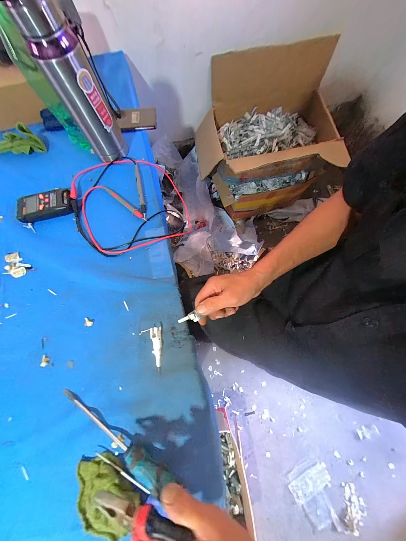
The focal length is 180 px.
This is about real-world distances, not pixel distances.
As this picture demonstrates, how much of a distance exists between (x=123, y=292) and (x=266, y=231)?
3.070 feet

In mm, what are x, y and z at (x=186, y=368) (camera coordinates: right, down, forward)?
(-30, 175, 320)

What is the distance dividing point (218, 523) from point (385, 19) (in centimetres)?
154.1

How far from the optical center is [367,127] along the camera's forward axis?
90.6 centimetres

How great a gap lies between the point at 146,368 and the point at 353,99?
1534 millimetres

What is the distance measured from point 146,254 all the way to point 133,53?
808 mm

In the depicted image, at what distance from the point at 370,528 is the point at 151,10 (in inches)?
75.00

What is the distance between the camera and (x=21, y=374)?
0.32 m

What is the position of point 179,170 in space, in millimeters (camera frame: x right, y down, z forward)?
(-120, -511, 912)

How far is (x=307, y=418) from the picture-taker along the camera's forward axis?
0.83 meters

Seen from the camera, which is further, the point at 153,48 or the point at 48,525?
the point at 153,48

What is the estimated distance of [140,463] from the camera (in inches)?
10.57

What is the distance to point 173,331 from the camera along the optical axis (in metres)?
0.33

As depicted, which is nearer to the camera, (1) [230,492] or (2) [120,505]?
(2) [120,505]

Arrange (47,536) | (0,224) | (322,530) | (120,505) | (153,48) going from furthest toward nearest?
(322,530) > (153,48) > (0,224) > (47,536) > (120,505)

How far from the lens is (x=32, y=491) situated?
0.921 feet

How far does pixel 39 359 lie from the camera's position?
1.081ft

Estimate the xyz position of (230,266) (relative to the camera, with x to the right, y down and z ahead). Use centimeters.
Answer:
(15.9, -2.2, 102.2)

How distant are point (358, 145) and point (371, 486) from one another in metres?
1.60

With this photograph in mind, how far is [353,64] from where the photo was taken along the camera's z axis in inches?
31.61

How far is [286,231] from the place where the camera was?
41.57 inches

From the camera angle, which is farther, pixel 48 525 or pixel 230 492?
pixel 230 492

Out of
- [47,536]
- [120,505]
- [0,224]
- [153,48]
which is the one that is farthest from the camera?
[153,48]
